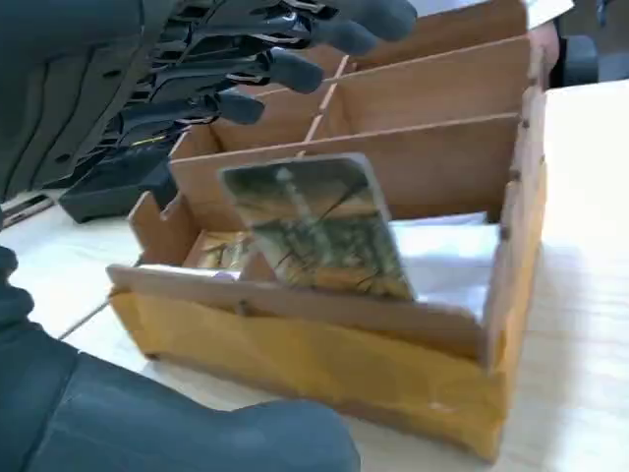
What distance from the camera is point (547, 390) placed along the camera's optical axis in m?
0.179

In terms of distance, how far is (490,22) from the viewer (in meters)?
0.216

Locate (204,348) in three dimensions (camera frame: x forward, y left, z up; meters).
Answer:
(0.223, 0.058, -0.059)

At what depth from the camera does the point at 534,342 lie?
0.203m

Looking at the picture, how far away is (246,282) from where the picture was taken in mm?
179

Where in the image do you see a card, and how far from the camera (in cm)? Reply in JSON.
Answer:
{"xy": [315, 231], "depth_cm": 13.9}

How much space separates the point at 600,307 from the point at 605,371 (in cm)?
4.2

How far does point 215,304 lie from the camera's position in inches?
7.70

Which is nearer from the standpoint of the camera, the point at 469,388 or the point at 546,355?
the point at 469,388

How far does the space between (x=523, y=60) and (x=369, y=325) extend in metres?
0.145

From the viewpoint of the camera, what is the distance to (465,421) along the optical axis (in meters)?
0.155

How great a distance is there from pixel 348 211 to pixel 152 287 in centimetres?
13.4

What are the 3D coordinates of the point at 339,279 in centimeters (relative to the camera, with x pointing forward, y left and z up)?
(15.1, -0.9, -1.5)

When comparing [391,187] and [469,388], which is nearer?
[469,388]

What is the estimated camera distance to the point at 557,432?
16.3 cm

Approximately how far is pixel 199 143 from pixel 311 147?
0.107m

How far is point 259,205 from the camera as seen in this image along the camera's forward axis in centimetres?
14.1

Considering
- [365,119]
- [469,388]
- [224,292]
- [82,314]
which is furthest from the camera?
[82,314]
